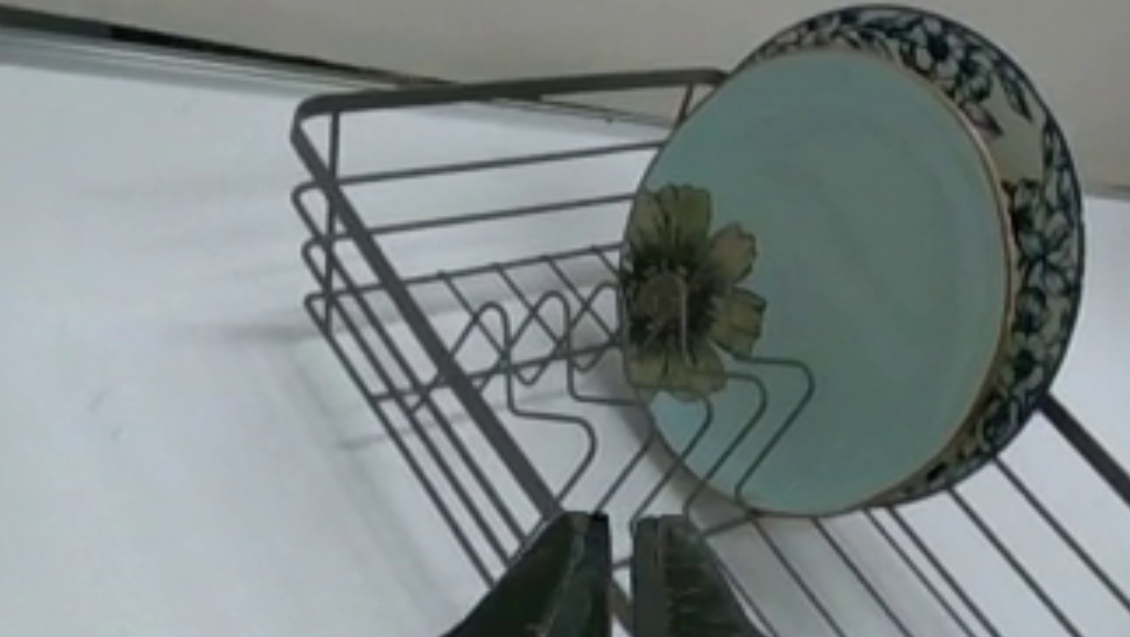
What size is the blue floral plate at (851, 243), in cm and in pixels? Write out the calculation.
True size ≈ 21.0 cm
Opposite edges: (851, 8), (851, 509)
Size in pixels = 509 - 8 = 501 px
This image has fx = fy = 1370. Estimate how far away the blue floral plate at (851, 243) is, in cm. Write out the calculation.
Distance from the camera = focal length * true size / size in pixels = 1370 * 21.0 / 501 = 57.4 cm
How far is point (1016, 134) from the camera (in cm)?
53.4
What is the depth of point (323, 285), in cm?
60.6
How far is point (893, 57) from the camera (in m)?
0.559
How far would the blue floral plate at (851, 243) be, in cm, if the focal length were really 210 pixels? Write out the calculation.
Distance from the camera = focal length * true size / size in pixels = 210 * 21.0 / 501 = 8.8 cm
